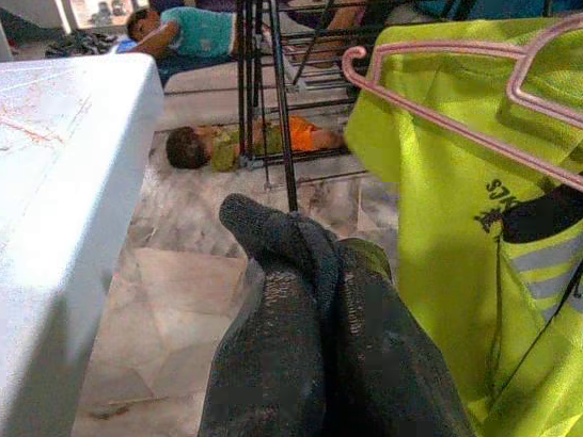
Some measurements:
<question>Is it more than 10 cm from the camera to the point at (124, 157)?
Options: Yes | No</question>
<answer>Yes</answer>
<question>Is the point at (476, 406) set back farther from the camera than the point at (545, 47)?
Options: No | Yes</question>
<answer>Yes</answer>
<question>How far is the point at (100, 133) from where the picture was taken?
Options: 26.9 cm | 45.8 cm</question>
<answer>26.9 cm</answer>
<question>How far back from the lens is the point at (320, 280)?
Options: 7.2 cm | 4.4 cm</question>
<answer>7.2 cm</answer>
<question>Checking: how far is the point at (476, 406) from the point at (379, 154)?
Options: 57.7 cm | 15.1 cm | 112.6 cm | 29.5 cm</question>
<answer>29.5 cm</answer>
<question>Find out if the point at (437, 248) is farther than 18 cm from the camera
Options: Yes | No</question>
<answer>Yes</answer>
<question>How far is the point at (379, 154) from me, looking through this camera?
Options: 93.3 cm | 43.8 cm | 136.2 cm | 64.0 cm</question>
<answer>43.8 cm</answer>
